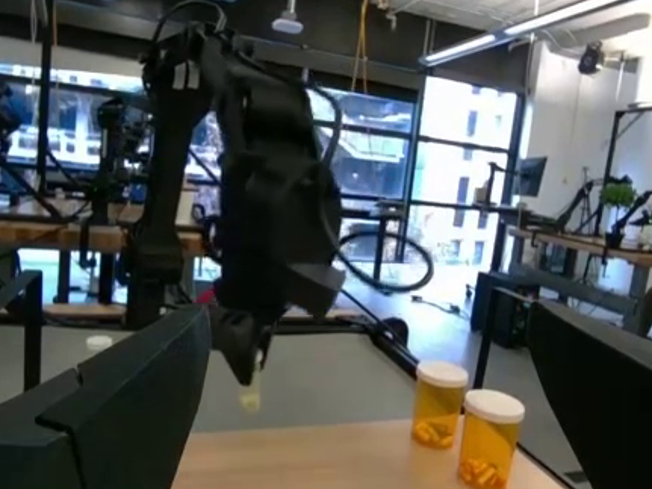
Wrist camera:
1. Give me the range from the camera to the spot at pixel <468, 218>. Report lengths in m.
4.51
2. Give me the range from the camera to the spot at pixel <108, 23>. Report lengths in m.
3.80
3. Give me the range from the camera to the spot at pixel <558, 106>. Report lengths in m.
4.33
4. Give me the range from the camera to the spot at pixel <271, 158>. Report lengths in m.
0.37
